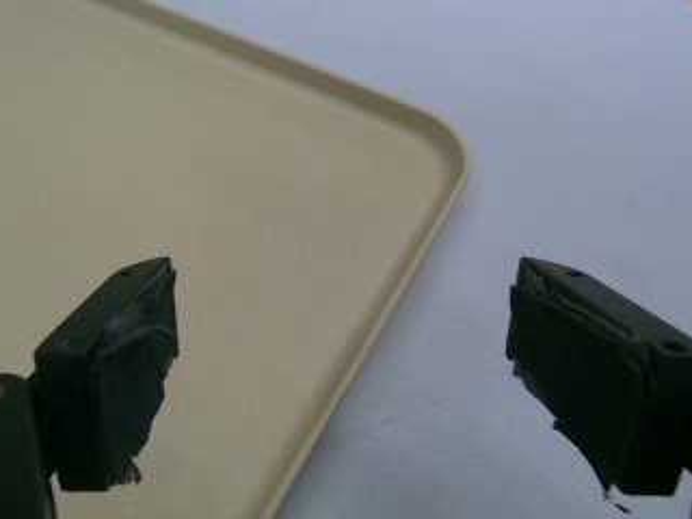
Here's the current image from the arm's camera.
the spot at pixel (639, 128) distance to camera (millimeters): 264
camera range to the flat beige plastic tray at (113, 163) (millimeters): 210
the spot at pixel (225, 180) distance to camera (millimeters): 212
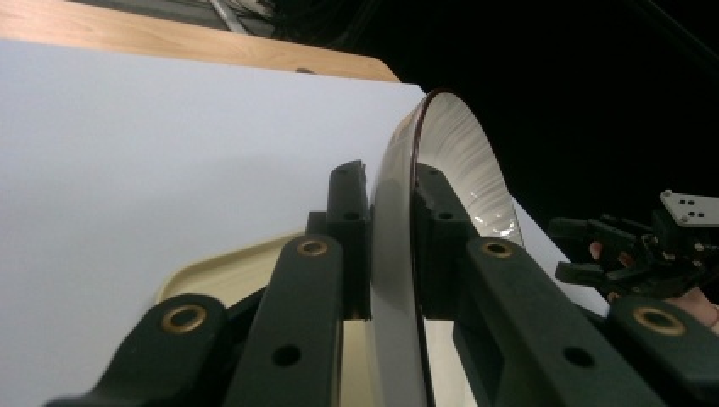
the plate at (455, 144) distance to camera (millimeters): 186
camera range to the spot at pixel (243, 124) (millimeters): 361
the spot at pixel (443, 209) distance to camera (millimeters): 88
